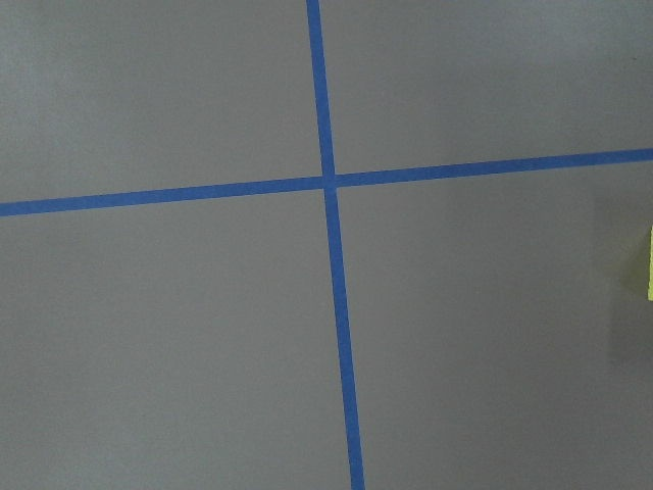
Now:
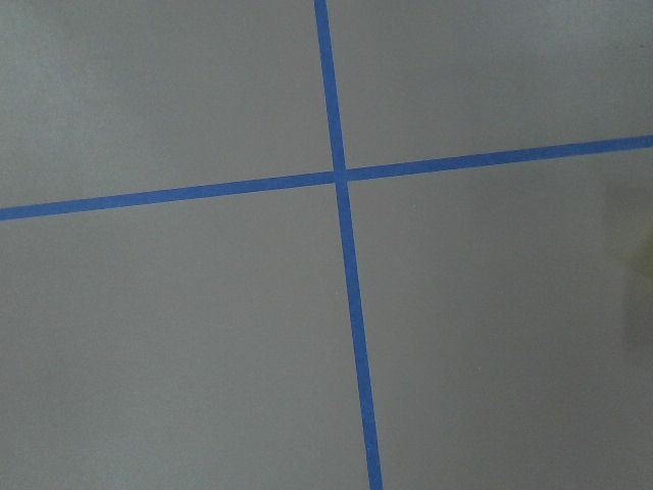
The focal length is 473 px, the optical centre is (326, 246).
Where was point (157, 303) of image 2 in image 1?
[135, 310]
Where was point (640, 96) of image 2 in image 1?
[631, 109]
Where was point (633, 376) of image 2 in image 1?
[615, 389]
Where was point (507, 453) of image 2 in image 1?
[491, 465]
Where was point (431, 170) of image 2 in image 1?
[422, 178]
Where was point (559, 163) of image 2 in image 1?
[550, 175]
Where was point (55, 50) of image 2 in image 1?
[27, 37]
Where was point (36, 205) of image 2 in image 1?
[4, 204]
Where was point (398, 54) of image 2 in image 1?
[391, 57]
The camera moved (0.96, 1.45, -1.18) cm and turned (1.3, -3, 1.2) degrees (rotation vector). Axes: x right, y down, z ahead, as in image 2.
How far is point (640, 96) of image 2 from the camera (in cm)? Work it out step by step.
In image 1: (631, 109)
Lens distortion: small
Without the rotation = (631, 109) rotated by (-1.3, 3, -1.2) degrees = (662, 109)
Disparity in x = 662 - 640 = 22 px
Pixels from centre = 662 - 326 = 336 px
Depth = (focal length · move right - pixels from centre · move ahead) / disparity = (473 · 0.96 - 336 · (-1.18)) / 22 = (454.08 - (-396.48)) / 22 = 850.56 / 22 = 38.7 cm
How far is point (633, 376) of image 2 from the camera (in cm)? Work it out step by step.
In image 1: (615, 389)
Lens distortion: small
Without the rotation = (615, 389) rotated by (-1.3, 3, -1.2) degrees = (656, 399)
Disparity in x = 656 - 633 = 23 px
Pixels from centre = 656 - 326 = 330 px
Depth = (focal length · move right - pixels from centre · move ahead) / disparity = (473 · 0.96 - 330 · (-1.18)) / 23 = (454.08 - (-389.4)) / 23 = 843.48 / 23 = 36.7 cm
